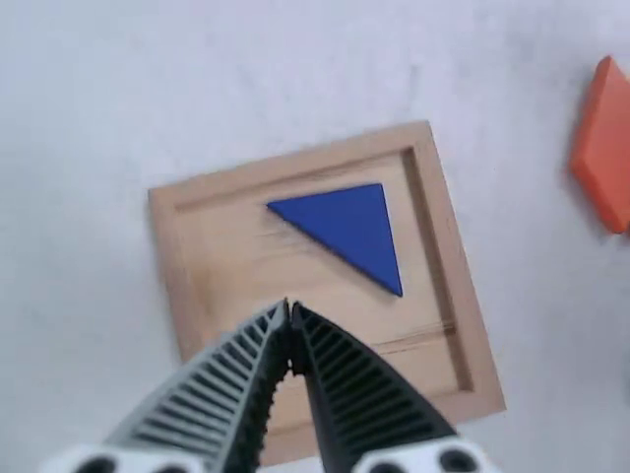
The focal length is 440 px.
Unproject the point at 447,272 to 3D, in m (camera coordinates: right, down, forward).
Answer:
(0.053, 0.014, 0.177)

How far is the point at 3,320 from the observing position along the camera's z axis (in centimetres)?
18.8

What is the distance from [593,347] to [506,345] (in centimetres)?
3.3

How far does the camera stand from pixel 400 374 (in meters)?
0.096

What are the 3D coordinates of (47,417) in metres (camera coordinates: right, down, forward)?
(-0.110, 0.074, 0.183)

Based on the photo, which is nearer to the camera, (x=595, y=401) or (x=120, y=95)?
(x=595, y=401)

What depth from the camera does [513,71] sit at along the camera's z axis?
0.187 m

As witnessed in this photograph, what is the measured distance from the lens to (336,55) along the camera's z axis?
0.192 meters

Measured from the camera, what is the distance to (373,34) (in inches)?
7.56

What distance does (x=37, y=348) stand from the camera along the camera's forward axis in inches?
7.32

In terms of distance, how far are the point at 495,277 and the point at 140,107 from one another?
6.52 inches

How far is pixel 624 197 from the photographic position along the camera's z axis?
17.1cm

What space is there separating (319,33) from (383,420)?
164mm

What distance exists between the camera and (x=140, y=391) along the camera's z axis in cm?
18.2

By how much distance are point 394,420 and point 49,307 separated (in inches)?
6.39

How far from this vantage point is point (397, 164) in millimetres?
183

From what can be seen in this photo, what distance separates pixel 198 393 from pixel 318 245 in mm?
99

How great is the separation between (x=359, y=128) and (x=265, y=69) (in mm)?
49

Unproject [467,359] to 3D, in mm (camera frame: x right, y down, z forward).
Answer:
(59, 47, 173)
